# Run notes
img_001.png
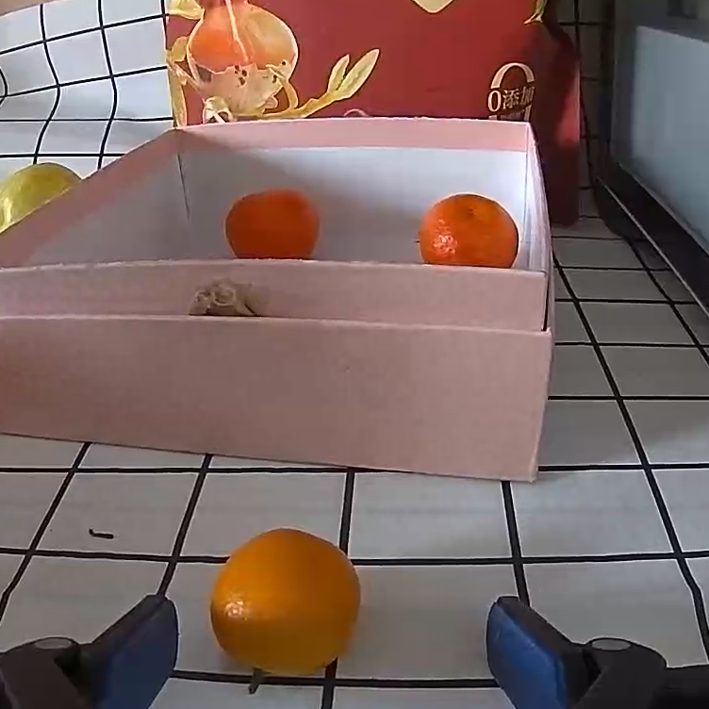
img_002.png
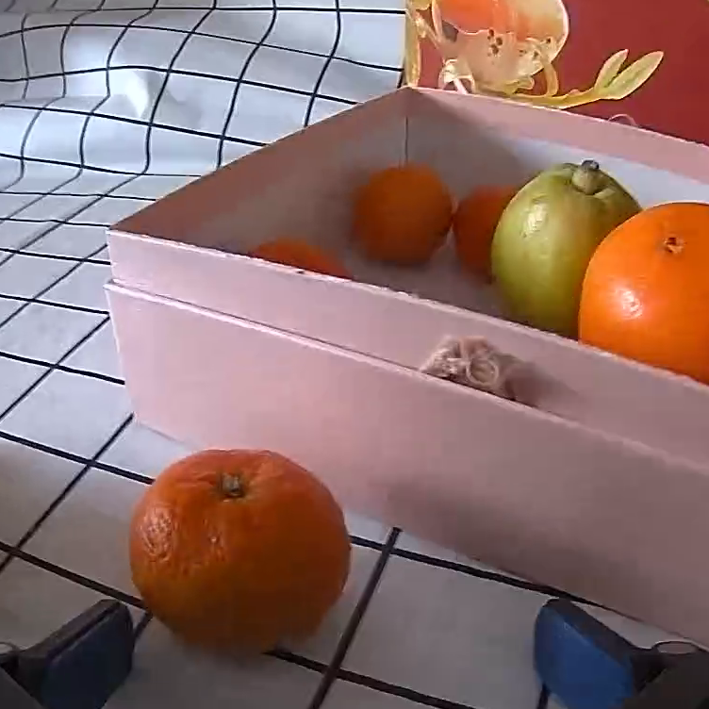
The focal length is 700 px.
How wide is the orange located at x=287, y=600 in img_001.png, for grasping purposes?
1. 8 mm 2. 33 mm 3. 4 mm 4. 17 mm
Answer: 2
